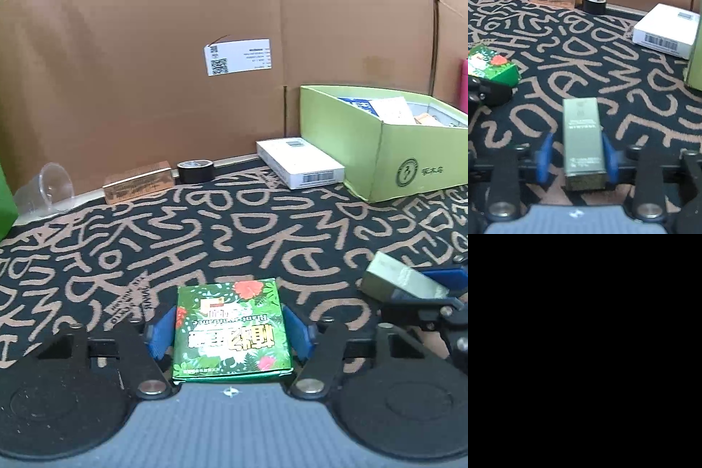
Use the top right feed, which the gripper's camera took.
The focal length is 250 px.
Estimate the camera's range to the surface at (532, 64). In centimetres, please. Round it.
Roughly 24cm.
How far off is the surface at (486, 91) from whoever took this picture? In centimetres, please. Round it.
Roughly 17cm.
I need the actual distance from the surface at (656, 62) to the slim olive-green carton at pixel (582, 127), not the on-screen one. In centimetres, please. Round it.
Roughly 13cm.
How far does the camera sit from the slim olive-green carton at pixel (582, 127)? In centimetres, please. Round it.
Roughly 16cm.
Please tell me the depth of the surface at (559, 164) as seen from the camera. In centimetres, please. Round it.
Roughly 16cm.
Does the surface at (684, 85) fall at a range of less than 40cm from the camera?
Yes.
